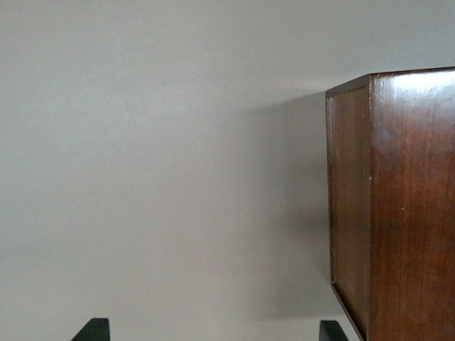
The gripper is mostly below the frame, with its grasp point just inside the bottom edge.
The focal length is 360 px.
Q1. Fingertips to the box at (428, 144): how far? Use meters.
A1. 0.343 m from the fingertips.

